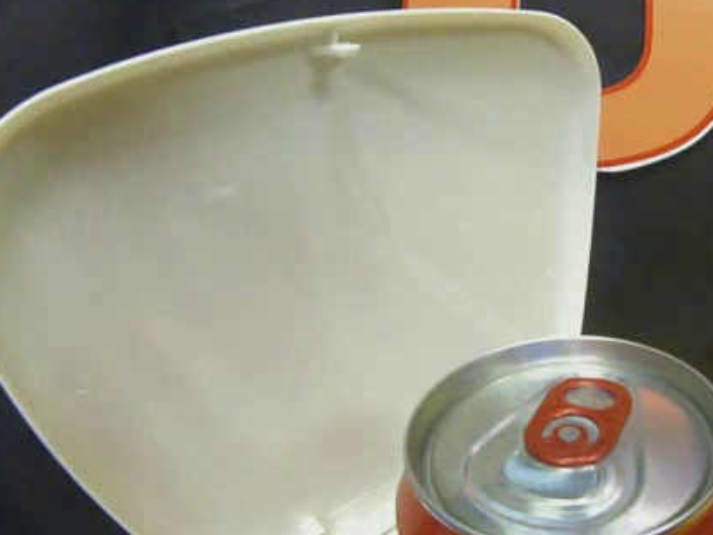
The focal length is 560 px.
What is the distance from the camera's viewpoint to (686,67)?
299mm

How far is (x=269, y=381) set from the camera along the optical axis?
6.01 inches

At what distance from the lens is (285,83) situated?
4.67 inches

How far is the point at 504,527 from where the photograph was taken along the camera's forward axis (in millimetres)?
63

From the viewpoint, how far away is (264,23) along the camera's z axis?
49.0 cm

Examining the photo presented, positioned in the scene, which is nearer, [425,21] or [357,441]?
[425,21]

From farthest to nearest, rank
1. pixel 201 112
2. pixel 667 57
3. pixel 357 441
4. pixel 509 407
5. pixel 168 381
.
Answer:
pixel 667 57 → pixel 357 441 → pixel 168 381 → pixel 201 112 → pixel 509 407

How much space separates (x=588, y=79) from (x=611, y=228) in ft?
0.803

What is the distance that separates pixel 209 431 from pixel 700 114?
34.8 centimetres

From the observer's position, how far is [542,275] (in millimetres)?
186

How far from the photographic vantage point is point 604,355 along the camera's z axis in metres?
0.080

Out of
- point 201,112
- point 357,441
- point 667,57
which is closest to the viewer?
point 201,112

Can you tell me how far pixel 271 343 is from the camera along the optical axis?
5.87 inches

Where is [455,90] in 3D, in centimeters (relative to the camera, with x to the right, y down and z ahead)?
(2.2, -5.5, 14.3)

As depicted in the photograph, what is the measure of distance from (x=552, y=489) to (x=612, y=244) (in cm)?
35.6

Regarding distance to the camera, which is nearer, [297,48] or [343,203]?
[297,48]

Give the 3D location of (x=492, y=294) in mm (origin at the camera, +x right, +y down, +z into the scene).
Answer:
(46, 10, 180)

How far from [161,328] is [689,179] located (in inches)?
13.49

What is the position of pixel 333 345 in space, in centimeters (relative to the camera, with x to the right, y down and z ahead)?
(-0.7, 2.5, 15.9)

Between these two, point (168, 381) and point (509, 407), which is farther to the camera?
point (168, 381)

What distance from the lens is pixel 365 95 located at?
132 mm

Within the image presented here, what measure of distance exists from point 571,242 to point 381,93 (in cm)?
9.7

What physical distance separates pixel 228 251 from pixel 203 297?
0.046 feet
